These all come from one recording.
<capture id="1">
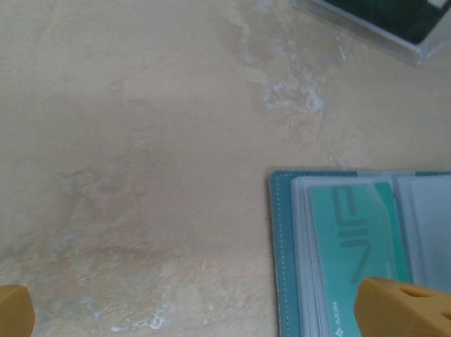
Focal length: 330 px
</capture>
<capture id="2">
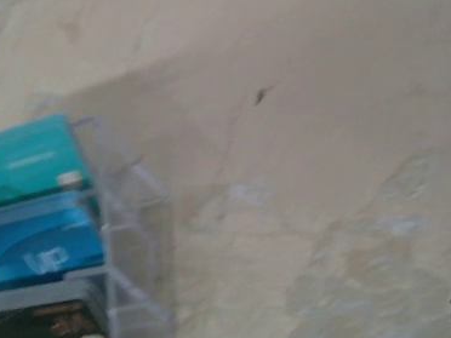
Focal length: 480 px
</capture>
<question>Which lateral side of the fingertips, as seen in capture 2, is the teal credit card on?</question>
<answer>left</answer>
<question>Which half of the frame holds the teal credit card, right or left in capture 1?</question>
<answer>right</answer>
